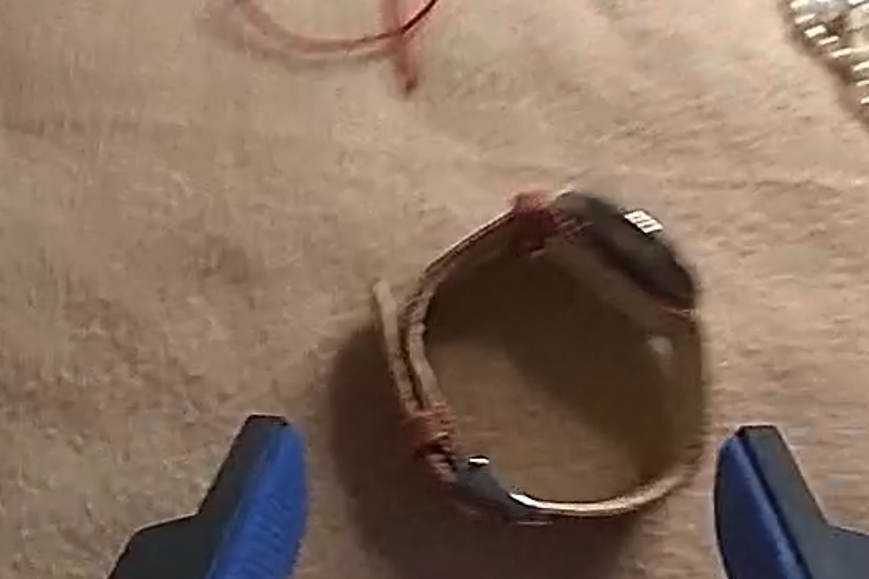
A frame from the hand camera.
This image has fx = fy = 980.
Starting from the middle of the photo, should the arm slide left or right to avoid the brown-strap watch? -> left
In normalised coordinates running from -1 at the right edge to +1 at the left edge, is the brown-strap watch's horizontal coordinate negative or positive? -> negative
